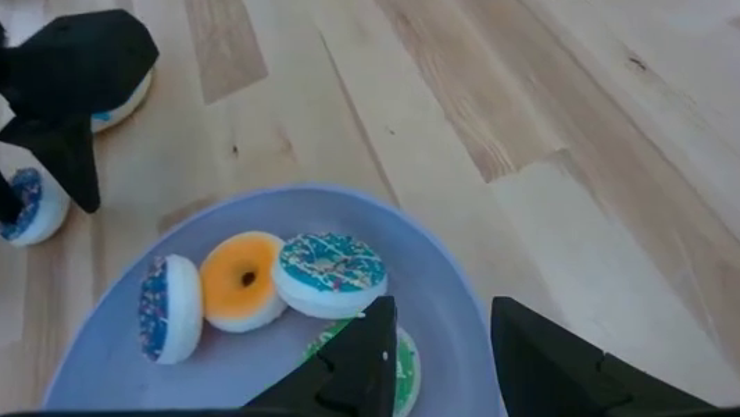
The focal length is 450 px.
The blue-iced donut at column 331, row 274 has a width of 4.6 cm.
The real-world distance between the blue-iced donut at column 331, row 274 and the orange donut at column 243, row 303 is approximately 4.8 cm.
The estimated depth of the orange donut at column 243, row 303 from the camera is 20.0 cm.
